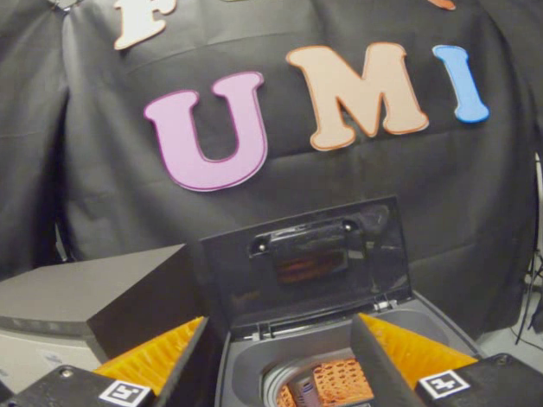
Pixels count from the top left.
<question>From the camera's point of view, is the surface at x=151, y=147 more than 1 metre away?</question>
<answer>No.</answer>
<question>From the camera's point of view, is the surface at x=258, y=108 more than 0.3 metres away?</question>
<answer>Yes.</answer>
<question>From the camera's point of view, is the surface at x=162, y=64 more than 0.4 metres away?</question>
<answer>Yes.</answer>
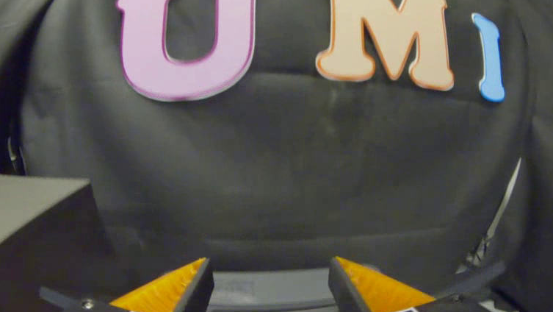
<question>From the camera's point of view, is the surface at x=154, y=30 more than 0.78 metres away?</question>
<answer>No.</answer>
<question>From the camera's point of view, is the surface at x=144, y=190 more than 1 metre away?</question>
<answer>No.</answer>
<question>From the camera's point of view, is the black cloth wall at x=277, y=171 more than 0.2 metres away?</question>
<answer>Yes.</answer>
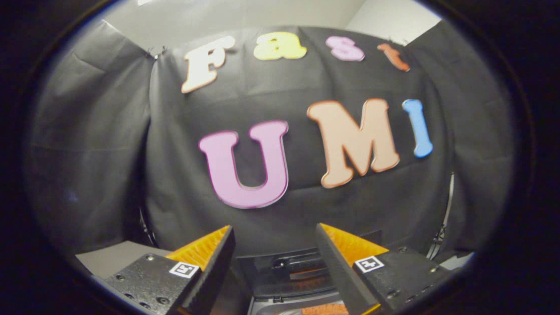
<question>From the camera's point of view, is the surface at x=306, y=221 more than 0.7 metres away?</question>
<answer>No.</answer>
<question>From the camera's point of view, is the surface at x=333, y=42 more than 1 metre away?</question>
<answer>No.</answer>
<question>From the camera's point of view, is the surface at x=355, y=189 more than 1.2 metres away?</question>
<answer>No.</answer>
